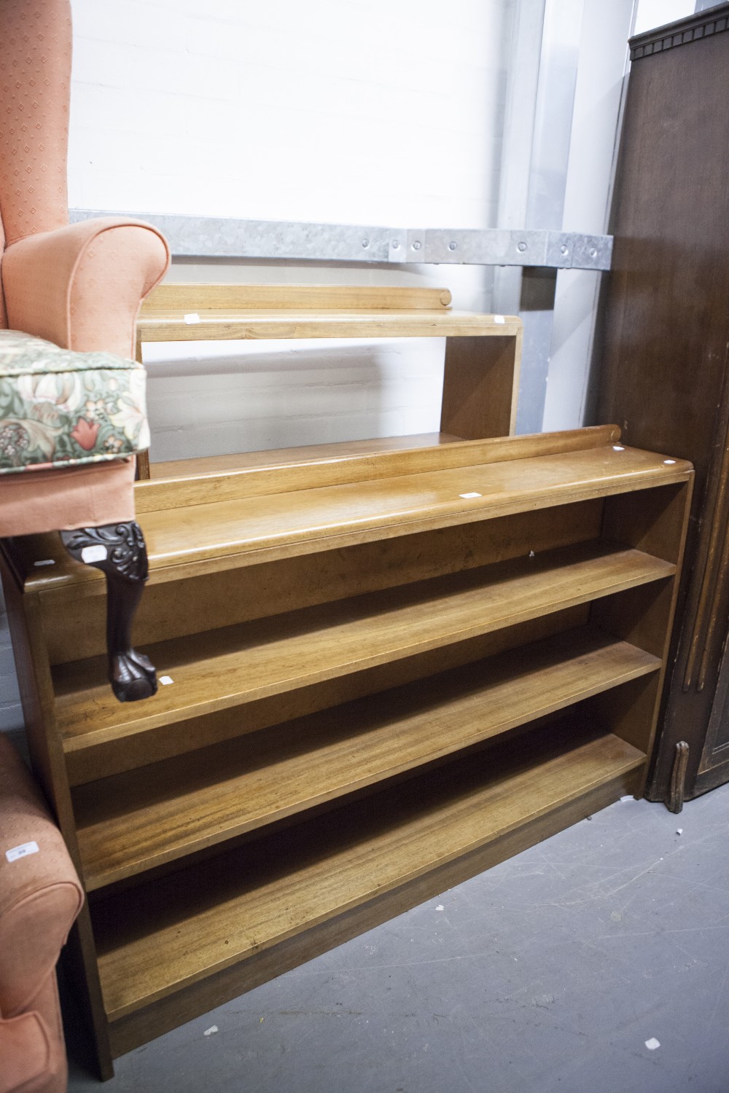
What's the span of the carved claw foot at (120, 600) along its longest direction? Give it in feet.
Best guess, 0.9 feet.
Nearer to camera: the wooden shelf at (359, 503), or the carved claw foot at (120, 600)?
Should be the carved claw foot.
What is the Euclidean distance between the carved claw foot at (120, 600) and the wooden shelf at (359, 503)? Give it in feet.
approx 1.7 feet
